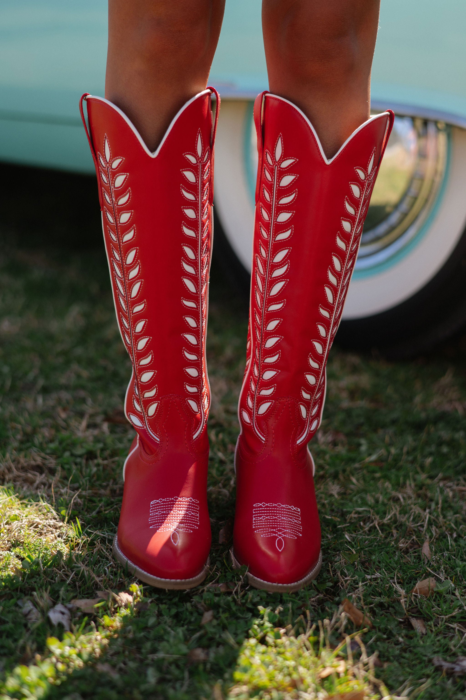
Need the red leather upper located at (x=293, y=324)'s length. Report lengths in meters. 0.419 m
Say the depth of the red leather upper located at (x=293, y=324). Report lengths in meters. 0.808 m
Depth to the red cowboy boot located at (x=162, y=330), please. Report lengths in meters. 0.803 m
